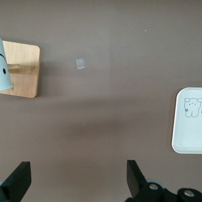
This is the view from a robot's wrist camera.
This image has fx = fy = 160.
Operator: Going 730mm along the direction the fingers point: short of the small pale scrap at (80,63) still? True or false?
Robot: false
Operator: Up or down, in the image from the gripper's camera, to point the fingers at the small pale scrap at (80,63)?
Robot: Up, toward the small pale scrap at (80,63).
